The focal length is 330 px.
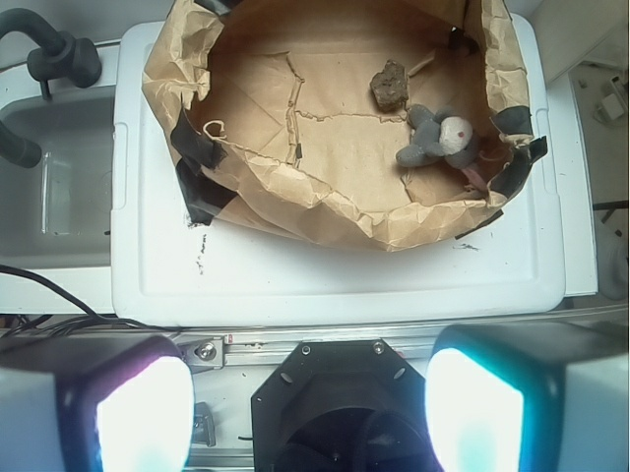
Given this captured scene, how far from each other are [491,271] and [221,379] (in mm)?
266

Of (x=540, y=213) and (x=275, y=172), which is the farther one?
(x=540, y=213)

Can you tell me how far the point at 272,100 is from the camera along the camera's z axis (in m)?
0.308

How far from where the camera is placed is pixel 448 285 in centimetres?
29.4

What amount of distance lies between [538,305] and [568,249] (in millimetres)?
63

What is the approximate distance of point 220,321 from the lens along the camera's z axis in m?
0.292

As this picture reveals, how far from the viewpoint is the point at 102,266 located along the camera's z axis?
11.77 inches

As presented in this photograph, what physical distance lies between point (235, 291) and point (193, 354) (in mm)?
68

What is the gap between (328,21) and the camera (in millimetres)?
301

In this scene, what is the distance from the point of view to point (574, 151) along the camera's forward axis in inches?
11.85

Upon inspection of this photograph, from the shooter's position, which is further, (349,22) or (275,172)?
(349,22)

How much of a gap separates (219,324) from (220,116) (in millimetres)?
196

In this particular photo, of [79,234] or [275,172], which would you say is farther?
[79,234]

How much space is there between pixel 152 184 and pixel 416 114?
0.829ft

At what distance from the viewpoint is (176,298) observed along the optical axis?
0.962ft

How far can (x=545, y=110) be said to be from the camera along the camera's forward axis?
0.984 feet

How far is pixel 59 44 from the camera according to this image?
10.81 inches

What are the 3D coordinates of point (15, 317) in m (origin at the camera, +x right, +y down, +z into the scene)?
(-0.282, 0.076, 0.298)

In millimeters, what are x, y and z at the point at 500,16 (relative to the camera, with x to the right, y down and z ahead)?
(132, -148, 195)

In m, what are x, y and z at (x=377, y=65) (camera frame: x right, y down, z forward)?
(0.076, -0.171, 0.310)

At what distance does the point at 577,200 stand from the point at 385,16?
25.9 centimetres
